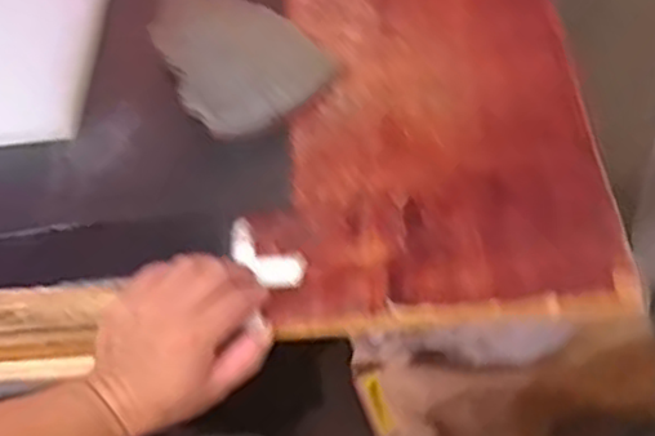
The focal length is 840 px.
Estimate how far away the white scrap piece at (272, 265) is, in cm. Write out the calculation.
Edge pixels: (230, 237), (301, 282)
Real span: about 6.0 cm
Apparent span = sqrt((301 - 230)^2 + (282 - 237)^2) = 84 px
Depth = focal length * real span / apparent span = 840 * 6.0 / 84 = 60.0 cm
